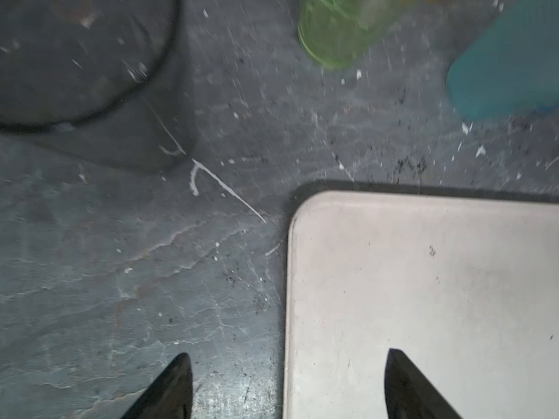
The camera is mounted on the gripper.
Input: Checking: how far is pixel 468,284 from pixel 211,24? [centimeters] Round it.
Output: 30 centimeters
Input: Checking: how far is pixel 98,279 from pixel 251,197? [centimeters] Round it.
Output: 12 centimeters
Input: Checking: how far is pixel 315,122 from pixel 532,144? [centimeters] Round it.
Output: 22 centimeters
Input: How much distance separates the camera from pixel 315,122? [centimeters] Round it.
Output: 24 centimeters
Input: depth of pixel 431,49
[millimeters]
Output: 266 millimeters
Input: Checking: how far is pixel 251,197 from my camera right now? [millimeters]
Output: 231 millimeters
